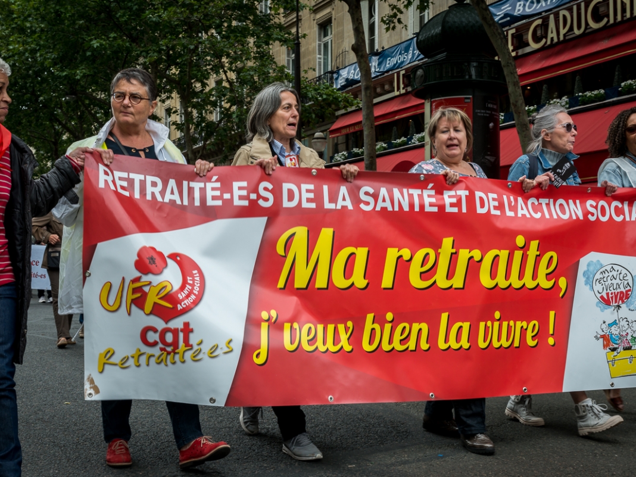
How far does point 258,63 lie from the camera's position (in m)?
20.5

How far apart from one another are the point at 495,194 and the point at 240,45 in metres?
17.0

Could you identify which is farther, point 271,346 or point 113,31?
point 113,31

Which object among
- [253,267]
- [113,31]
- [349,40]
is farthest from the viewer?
[349,40]

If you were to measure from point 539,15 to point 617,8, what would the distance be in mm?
2646

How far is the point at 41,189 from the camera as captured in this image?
325cm

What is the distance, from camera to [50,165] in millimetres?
41828

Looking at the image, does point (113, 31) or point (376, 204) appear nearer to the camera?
point (376, 204)

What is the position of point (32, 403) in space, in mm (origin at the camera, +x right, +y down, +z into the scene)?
(-2032, 1174, 5112)

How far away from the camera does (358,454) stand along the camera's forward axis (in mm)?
3742

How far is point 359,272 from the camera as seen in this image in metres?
3.63

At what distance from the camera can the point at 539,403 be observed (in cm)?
494

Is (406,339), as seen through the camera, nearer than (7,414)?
No

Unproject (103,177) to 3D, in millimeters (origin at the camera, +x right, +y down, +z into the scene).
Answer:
(-1022, -292, 3418)

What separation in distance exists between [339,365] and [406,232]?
0.79 metres

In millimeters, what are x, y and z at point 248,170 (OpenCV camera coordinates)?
(-348, -343, 3592)

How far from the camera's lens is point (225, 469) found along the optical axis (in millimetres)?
3519

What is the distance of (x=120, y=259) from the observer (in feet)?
10.9

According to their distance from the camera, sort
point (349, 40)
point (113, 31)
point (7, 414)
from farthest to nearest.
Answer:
point (349, 40)
point (113, 31)
point (7, 414)

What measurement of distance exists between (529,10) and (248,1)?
25.0 feet

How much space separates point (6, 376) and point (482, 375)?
2292 millimetres

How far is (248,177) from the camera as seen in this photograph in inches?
141

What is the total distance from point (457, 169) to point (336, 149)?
24.3 meters
